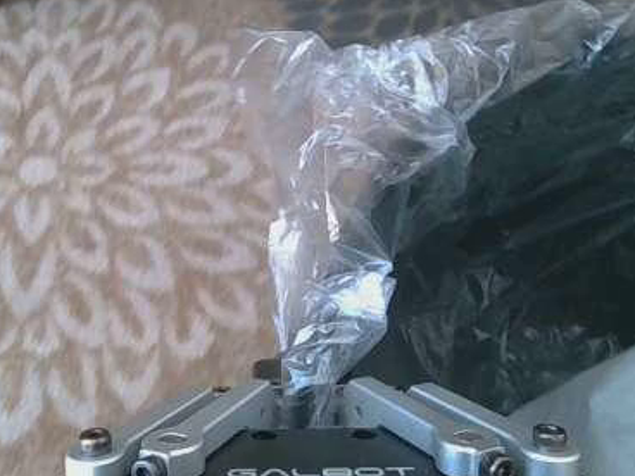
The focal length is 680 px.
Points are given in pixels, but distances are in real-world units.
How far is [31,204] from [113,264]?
0.09m

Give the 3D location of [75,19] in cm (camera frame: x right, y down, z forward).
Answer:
(-23.8, -21.5, 64.6)

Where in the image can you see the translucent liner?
(339, 161)

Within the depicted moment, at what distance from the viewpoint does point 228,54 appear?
65.9 cm

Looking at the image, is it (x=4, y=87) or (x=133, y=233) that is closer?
(x=133, y=233)

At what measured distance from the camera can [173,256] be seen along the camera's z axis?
53.5 cm

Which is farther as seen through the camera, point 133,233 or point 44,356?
point 133,233

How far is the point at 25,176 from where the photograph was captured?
1.798 ft

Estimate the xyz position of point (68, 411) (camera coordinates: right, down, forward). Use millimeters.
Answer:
(-172, 120, 460)

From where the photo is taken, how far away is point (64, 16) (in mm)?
647

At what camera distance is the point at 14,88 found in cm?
59.2

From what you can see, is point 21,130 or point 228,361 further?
point 21,130

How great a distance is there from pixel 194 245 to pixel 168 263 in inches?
1.02

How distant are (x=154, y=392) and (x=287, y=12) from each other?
1.373ft

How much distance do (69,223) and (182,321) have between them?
0.409ft

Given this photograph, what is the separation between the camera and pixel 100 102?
0.60 metres

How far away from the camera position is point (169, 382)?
1.588 feet

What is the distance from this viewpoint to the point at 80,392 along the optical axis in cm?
46.8
